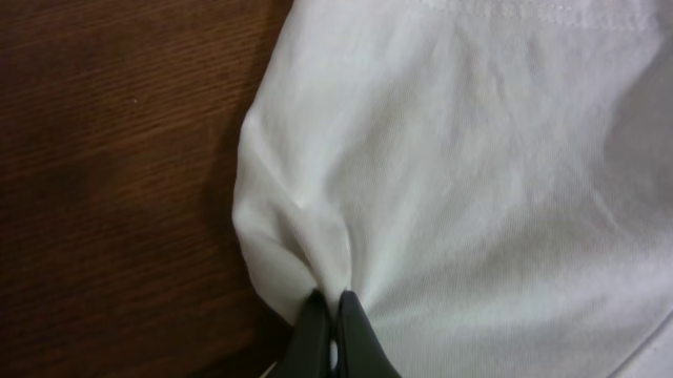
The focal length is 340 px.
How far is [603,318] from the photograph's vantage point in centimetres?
10.5

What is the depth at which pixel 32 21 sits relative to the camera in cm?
14.0

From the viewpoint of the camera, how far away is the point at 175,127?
0.413 ft

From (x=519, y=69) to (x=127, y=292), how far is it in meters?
0.16

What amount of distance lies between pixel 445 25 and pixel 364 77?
0.04 metres

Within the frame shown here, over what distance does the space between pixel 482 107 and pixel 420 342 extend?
0.09m

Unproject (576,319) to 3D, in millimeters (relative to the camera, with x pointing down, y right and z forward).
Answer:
(40, 74, 105)

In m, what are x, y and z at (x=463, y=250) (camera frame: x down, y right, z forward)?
(0.020, 0.041, 0.111)

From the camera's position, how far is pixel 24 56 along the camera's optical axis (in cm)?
13.6

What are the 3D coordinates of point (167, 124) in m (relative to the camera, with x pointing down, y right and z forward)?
(-0.024, -0.063, 0.126)

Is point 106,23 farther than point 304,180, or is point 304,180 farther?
point 106,23

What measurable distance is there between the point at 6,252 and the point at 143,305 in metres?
0.05

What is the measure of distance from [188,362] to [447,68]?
0.14 meters

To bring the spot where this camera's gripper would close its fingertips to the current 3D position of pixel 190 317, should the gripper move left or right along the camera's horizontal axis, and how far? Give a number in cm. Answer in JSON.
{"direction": "left", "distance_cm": 4.6}

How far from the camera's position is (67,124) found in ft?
0.42

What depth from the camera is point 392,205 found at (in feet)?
0.37

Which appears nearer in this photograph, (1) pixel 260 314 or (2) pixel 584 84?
(1) pixel 260 314

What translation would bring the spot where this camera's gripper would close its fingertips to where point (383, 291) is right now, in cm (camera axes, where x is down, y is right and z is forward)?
(-0.2, 1.5, 1.2)

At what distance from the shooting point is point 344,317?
0.250ft

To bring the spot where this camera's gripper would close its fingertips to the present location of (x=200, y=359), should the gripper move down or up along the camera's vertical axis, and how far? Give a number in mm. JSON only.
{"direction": "down", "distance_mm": 19}

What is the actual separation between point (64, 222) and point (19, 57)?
0.07 metres

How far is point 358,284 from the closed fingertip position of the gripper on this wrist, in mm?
14

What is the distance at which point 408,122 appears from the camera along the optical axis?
0.406 ft

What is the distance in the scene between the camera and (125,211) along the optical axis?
118mm

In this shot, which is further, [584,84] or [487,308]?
[584,84]
